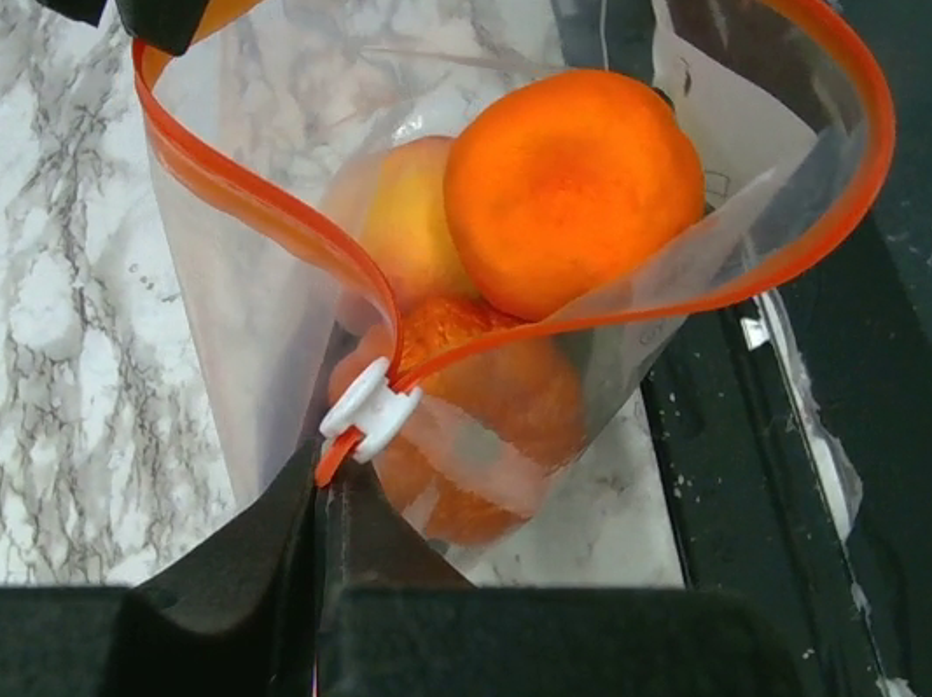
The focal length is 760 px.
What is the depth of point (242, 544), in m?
0.092
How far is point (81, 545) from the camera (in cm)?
39.4
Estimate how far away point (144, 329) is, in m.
0.442
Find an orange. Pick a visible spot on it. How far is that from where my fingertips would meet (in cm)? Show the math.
Where the fingertips would meet: at (326, 456), depth: about 14.9 cm
Orange: at (576, 191), depth: about 20.6 cm
Ahead = object depth - fingertip depth = 20.6 - 14.9 = 5.7 cm
Right of the fingertips: about 6.5 cm
Down from the fingertips: about -6.5 cm
Straight-line distance = sqrt(ahead^2 + right^2 + down^2) = sqrt(5.7^2 + 6.5^2 + (-6.5)^2) = 10.8 cm
